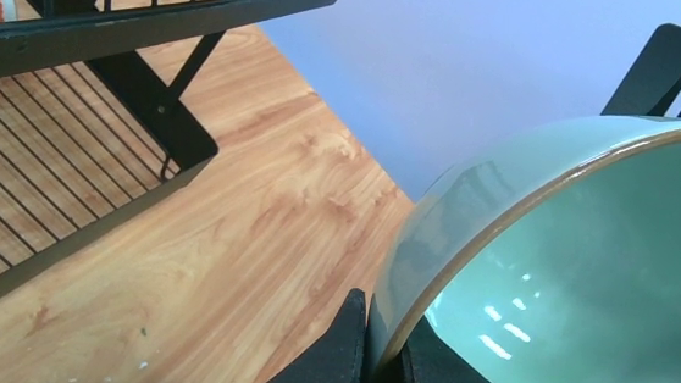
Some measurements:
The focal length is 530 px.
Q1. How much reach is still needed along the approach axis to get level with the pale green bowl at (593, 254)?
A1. roughly 1.8 centimetres

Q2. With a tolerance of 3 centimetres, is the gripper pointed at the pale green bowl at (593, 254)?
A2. no

